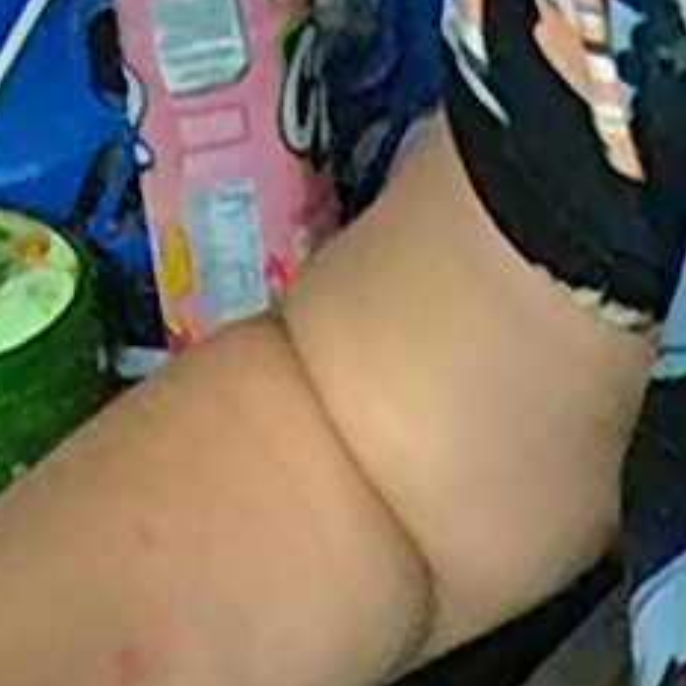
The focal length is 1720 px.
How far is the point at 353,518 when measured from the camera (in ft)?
1.211

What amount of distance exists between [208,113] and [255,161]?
0.022 meters

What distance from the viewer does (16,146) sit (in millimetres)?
590

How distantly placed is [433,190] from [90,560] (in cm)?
10.2

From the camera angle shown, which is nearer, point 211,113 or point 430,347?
point 430,347

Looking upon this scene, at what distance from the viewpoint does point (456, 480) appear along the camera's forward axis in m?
0.352

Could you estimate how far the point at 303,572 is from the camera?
1.169 ft

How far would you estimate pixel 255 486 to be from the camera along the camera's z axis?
358mm

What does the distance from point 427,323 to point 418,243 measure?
2.0 centimetres

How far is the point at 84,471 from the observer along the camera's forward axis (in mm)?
352

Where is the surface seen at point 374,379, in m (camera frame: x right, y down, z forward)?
(0.006, 0.008, 0.355)

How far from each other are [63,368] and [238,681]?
0.783ft

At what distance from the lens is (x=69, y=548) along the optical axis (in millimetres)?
322

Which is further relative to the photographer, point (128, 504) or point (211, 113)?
point (211, 113)

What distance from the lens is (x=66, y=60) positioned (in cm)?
58.2

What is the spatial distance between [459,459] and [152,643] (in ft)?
0.235

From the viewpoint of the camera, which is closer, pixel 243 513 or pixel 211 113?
pixel 243 513

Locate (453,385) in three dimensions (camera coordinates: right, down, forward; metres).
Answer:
(0.021, 0.008, 0.336)

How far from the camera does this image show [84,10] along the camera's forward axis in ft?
1.893

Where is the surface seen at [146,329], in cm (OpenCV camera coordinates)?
(-7.4, -0.5, 64.4)

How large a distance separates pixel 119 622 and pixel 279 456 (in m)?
0.060
